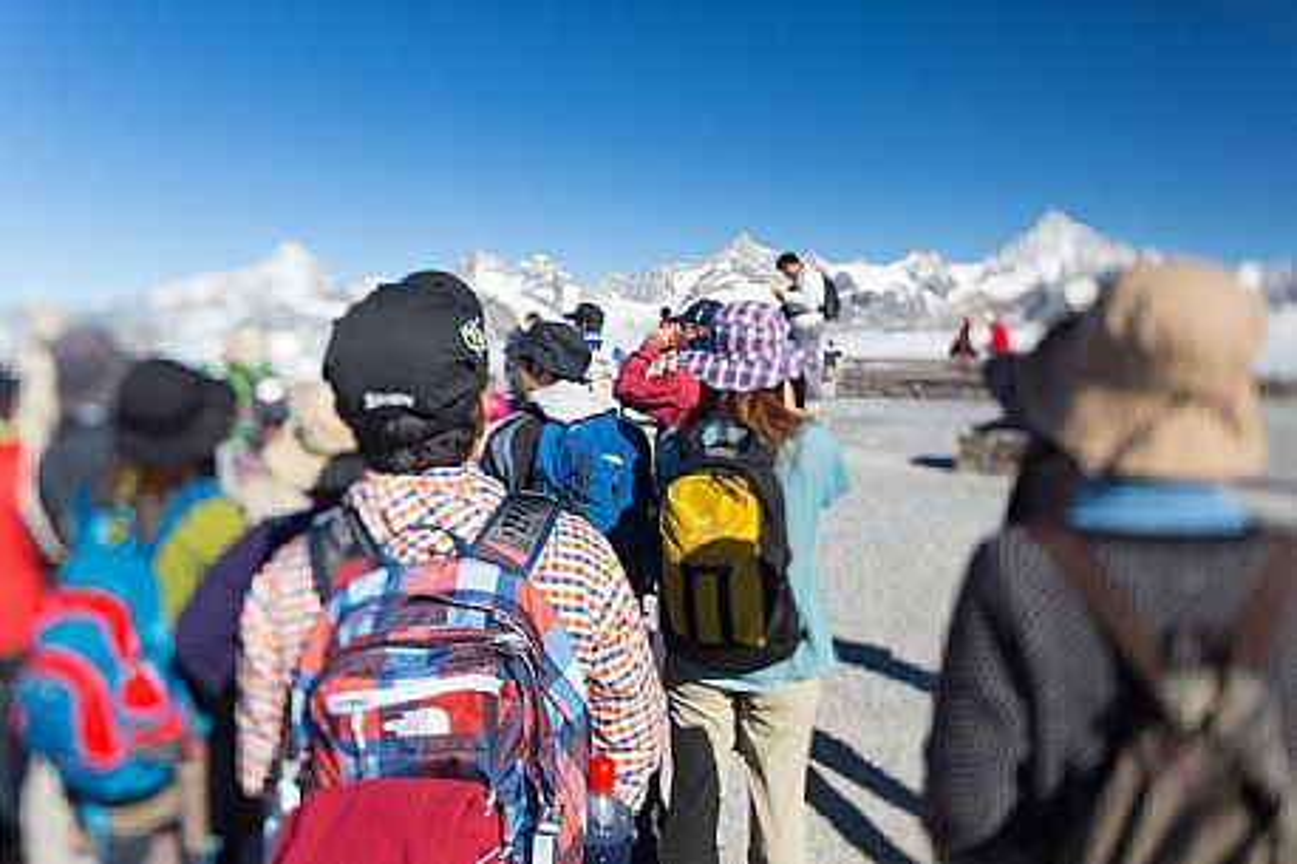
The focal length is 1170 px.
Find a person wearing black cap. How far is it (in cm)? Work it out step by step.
Location: (434, 505)
Edge pixels: (344, 318), (627, 800)
Size in the image = √((627 - 344)² + (800 - 318)²) = 559 px
Actual size ≈ 72.0 cm
Depth = focal length × actual size / size in the image = 1170 × 72.0 / 559 = 150.7 cm
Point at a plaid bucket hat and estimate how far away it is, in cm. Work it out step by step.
Location: (746, 349)
Edge pixels: (681, 364), (794, 344)
Size in the image = √((794 - 681)² + (364 - 344)²) = 115 px
Actual size ≈ 21.7 cm
Depth = focal length × actual size / size in the image = 1170 × 21.7 / 115 = 220.8 cm
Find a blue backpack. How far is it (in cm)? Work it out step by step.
Location: (109, 661)
Edge pixels: (97, 803), (120, 505)
Size in the image = √((120 - 97)² + (803 - 505)²) = 299 px
Actual size ≈ 43.8 cm
Depth = focal length × actual size / size in the image = 1170 × 43.8 / 299 = 171.4 cm
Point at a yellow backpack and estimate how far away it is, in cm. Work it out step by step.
Location: (726, 559)
Edge pixels: (720, 446), (734, 669)
Size in the image = √((734 - 720)² + (669 - 446)²) = 223 px
Actual size ≈ 41.8 cm
Depth = focal length × actual size / size in the image = 1170 × 41.8 / 223 = 219.3 cm
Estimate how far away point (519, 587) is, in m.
1.513
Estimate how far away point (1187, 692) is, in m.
1.179
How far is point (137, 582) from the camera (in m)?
1.708
